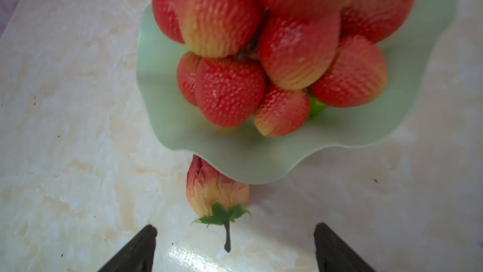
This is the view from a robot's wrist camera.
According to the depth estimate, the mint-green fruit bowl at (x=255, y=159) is 120 mm from the camera.
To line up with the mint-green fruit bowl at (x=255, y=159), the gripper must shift right.
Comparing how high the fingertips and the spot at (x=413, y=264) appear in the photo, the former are higher.
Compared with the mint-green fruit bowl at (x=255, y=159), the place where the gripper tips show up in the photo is lower.
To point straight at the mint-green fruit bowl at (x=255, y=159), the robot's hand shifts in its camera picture up.
